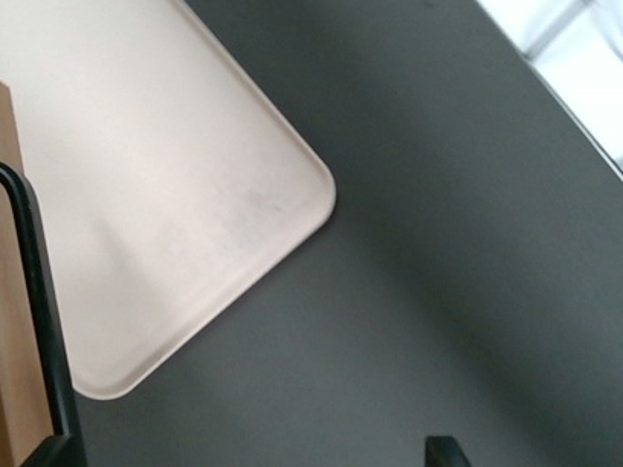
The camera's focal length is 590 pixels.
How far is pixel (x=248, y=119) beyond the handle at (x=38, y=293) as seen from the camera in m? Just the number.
0.290
